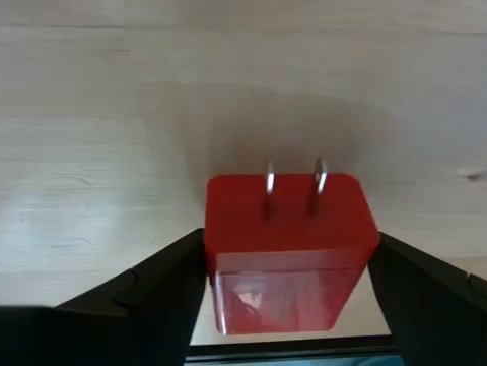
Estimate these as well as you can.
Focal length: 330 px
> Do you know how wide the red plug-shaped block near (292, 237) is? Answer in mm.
Around 46 millimetres.
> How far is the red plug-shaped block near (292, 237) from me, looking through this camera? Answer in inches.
Around 3.4 inches.
